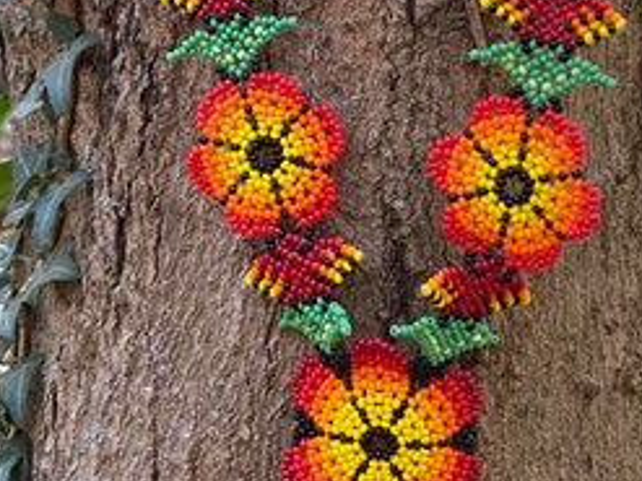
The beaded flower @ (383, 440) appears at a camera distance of 0.426 m.
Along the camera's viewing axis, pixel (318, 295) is 0.429 m out.
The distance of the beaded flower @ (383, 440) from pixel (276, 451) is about 0.029 m.
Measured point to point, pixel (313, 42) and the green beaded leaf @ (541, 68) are 0.052 m apart.
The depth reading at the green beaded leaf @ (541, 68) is 0.425 m.
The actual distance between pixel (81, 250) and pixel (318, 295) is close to 0.070 m.
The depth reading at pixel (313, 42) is 0.436 m.
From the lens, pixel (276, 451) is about 0.442 m away.
